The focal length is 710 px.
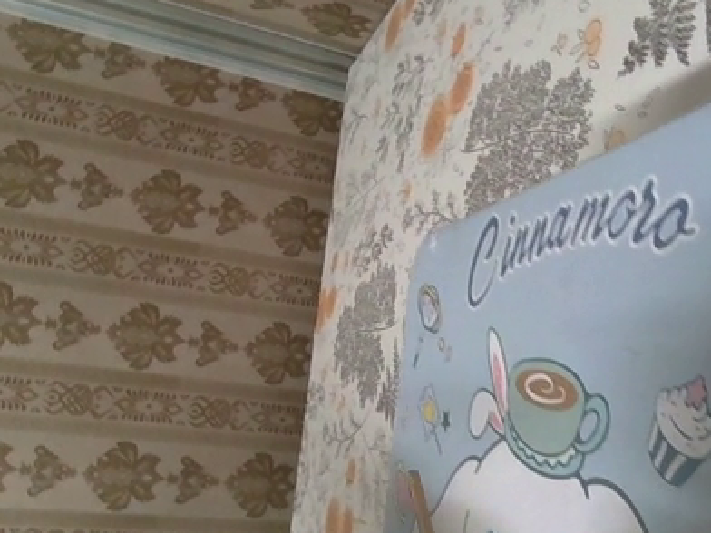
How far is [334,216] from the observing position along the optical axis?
709 millimetres

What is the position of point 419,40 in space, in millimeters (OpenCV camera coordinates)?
(48, -165, 528)

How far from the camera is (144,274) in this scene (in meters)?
0.758

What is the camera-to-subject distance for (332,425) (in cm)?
58.2

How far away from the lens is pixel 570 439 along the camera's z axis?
0.420ft

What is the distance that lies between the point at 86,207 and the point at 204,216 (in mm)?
114

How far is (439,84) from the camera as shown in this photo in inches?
18.51

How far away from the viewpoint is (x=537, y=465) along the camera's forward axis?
0.138 metres

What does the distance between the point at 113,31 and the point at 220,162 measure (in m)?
0.165

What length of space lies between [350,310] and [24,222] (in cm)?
35.8

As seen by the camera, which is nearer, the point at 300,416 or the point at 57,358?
the point at 57,358

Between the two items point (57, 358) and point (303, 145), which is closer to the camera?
point (57, 358)

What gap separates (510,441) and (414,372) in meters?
0.064

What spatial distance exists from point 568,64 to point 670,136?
0.698ft

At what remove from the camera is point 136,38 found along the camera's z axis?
2.559 ft

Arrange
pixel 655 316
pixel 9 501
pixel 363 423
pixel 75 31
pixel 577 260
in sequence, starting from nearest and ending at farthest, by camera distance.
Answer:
1. pixel 655 316
2. pixel 577 260
3. pixel 363 423
4. pixel 9 501
5. pixel 75 31

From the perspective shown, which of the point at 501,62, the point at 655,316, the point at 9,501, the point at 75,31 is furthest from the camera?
the point at 75,31

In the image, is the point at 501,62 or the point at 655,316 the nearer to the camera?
the point at 655,316

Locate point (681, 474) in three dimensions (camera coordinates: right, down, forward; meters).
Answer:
(0.048, 0.031, 0.099)

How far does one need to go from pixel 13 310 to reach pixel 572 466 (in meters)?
0.699

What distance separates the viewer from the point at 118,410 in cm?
73.2

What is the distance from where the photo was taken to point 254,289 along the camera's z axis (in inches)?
30.97

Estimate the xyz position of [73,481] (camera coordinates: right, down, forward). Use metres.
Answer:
(-0.273, 0.210, 0.711)
